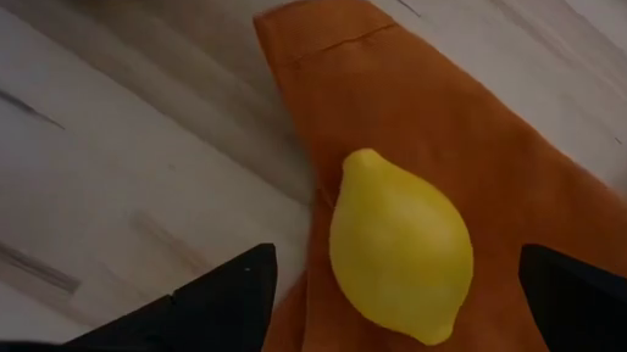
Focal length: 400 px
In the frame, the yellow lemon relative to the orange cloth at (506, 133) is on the left.
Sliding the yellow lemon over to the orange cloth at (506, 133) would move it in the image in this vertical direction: up.
